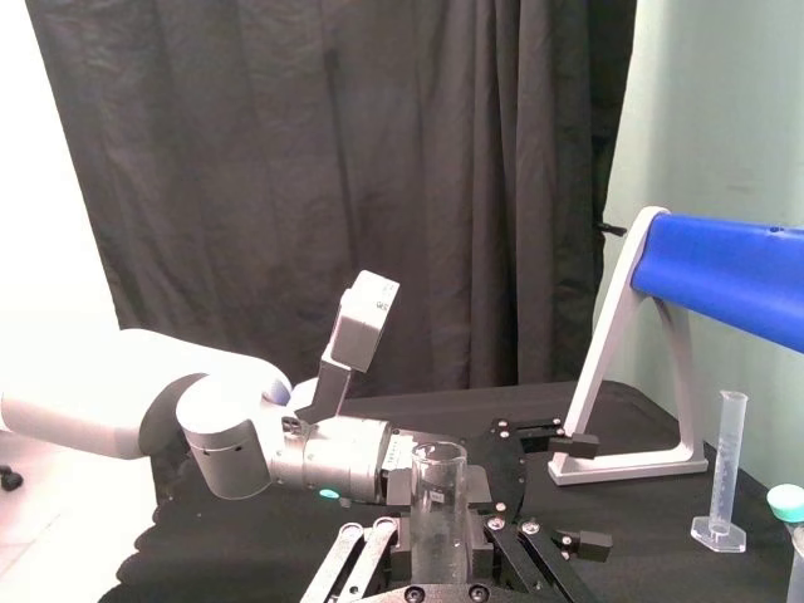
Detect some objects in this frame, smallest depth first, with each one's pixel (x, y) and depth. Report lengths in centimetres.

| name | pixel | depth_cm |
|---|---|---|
| blue and white rack | [749, 278] | 32.9 |
| clear graduated cylinder | [716, 532] | 41.9 |
| black curtain | [239, 163] | 115.7 |

